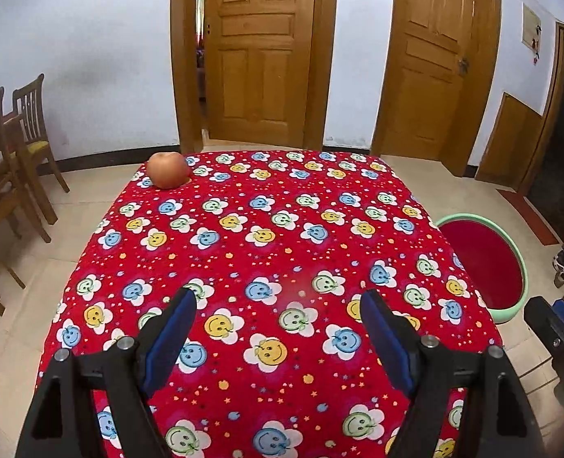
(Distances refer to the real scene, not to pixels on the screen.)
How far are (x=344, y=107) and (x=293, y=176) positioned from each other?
4.136ft

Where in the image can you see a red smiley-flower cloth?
[267, 214]

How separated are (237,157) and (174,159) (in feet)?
0.474

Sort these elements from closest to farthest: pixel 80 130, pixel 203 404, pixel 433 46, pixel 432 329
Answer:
pixel 203 404 < pixel 432 329 < pixel 433 46 < pixel 80 130

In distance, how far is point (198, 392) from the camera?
0.570 ft

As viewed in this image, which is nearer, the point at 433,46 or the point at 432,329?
the point at 432,329

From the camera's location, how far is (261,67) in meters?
1.474

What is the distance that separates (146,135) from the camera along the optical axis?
1486 mm

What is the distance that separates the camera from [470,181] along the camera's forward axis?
173.3cm

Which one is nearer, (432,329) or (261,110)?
(432,329)

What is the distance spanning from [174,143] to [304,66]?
102.8 cm

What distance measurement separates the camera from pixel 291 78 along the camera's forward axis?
1491mm

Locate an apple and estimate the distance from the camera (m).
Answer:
(168,170), 0.381 m

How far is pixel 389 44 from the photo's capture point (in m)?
1.128

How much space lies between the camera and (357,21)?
1.037 m

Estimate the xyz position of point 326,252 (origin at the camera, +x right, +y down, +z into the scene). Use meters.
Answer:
(0.055, 0.029, 0.309)

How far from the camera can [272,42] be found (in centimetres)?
134.4

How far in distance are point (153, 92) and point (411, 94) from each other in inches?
72.29

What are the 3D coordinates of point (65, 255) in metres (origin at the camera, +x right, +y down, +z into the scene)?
(-1.143, 0.146, 0.952)
